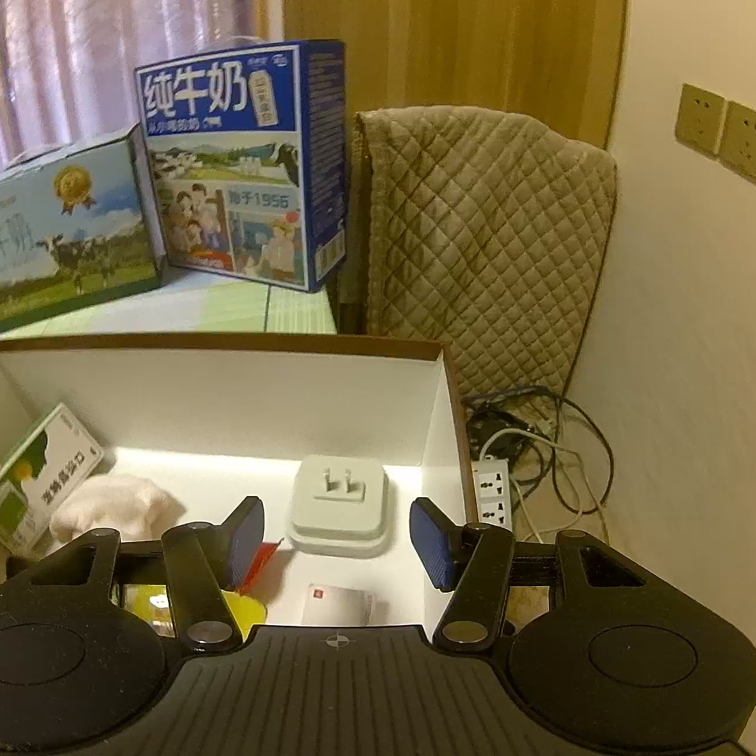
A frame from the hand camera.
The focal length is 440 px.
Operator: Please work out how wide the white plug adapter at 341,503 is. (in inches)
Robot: 2.5 in.
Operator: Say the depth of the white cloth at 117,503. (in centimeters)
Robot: 24.7 cm.
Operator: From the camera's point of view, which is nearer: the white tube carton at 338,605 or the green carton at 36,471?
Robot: The white tube carton.
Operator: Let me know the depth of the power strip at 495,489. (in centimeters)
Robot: 57.8 cm.
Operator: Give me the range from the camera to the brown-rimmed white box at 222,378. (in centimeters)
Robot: 26.9 cm.
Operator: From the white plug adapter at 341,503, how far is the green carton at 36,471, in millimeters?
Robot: 226 mm.
